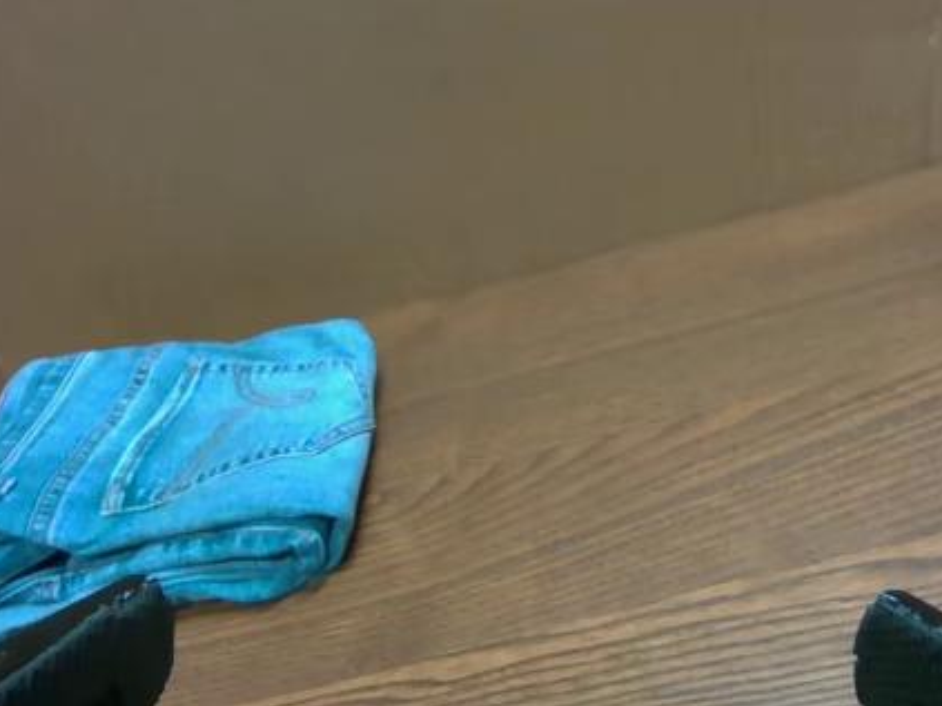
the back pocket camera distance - 418mm
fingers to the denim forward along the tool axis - 262mm
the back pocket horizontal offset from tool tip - left by 158mm
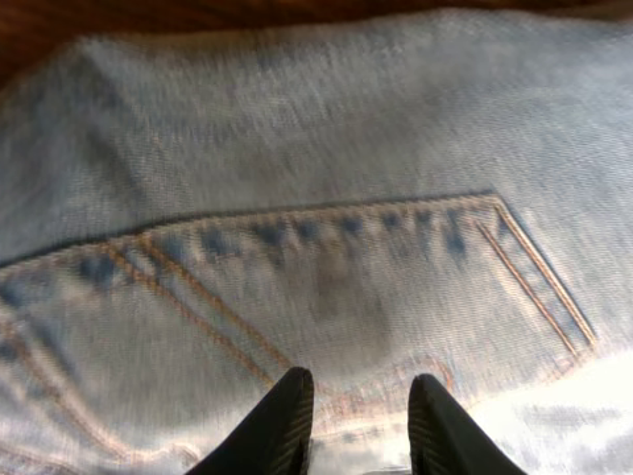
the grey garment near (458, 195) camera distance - 108mm
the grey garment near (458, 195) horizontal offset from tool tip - right by 25mm
